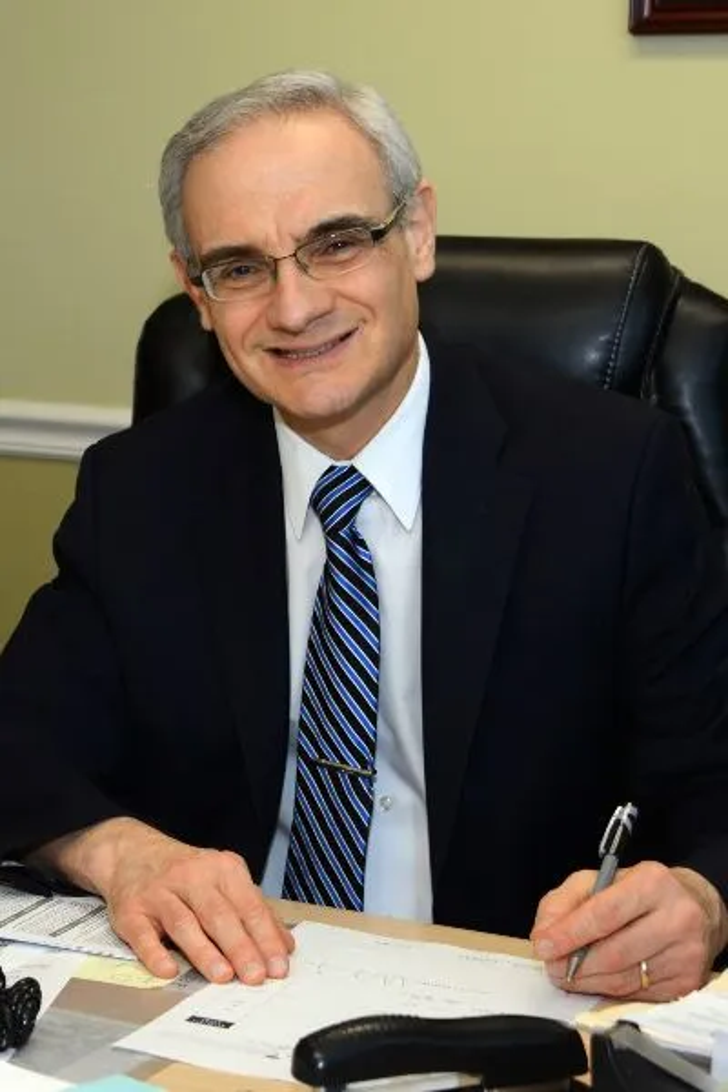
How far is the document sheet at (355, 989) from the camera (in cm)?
146.2
